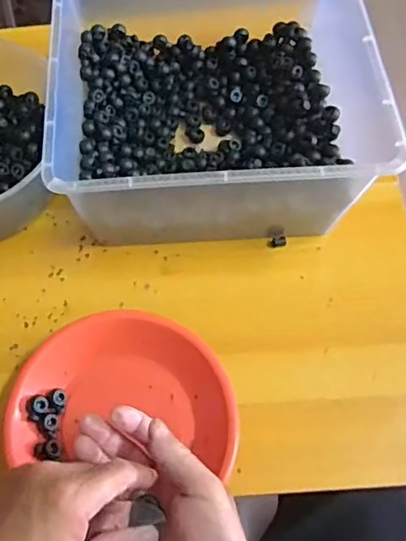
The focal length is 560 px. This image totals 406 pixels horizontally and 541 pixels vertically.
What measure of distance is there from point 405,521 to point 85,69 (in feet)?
1.75

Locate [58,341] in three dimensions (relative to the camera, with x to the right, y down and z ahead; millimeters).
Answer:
(-135, 66, 514)

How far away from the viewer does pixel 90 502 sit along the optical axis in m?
0.35

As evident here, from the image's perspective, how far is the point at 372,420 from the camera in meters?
0.52

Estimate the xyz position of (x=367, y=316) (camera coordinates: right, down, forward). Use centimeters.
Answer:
(15.5, 4.3, 56.4)

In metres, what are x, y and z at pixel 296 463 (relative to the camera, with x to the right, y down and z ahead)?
(0.078, 0.165, 0.500)

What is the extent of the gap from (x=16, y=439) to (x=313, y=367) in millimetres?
276

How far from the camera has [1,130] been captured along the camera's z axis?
0.58 metres

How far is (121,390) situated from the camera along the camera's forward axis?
51.7 cm

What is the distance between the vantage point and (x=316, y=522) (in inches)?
19.58

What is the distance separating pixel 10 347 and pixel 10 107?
0.26 meters

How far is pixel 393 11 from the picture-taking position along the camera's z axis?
4.526ft

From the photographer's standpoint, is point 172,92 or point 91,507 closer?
point 91,507

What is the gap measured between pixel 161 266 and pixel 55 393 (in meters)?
0.17

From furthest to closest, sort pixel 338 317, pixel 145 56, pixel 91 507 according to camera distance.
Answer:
pixel 145 56
pixel 338 317
pixel 91 507

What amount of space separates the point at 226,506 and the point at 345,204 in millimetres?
289

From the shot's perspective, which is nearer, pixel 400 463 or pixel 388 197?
pixel 400 463

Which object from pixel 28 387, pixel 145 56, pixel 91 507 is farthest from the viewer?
pixel 145 56

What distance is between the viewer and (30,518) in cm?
33.9

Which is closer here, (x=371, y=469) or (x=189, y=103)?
(x=371, y=469)

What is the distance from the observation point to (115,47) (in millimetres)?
629

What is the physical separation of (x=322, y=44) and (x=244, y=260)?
0.26m

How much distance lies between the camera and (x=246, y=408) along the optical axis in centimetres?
51.8
